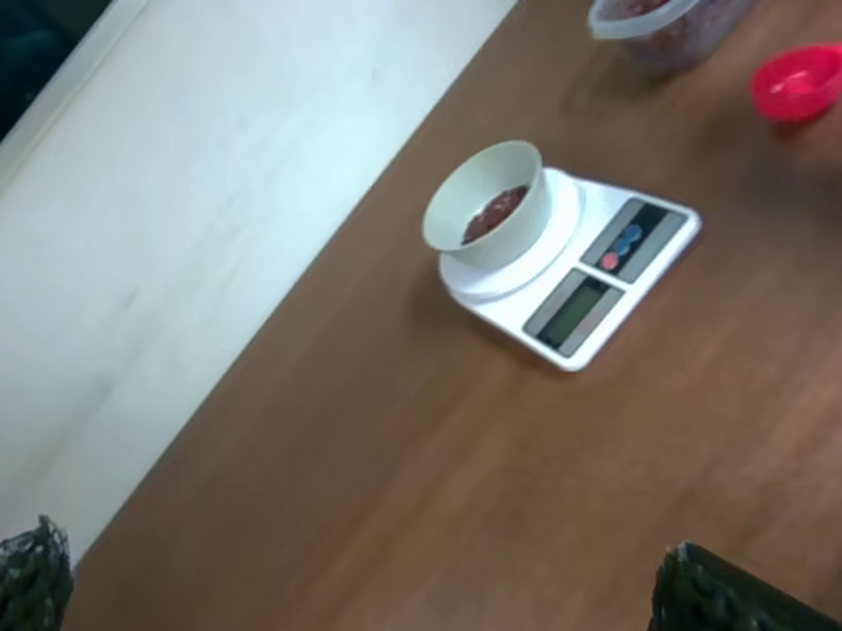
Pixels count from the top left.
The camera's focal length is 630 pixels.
Prompt: The distance from the gripper fingertips to the scale near column 558, row 299 is what in inches? Number only.
Response: 17.7

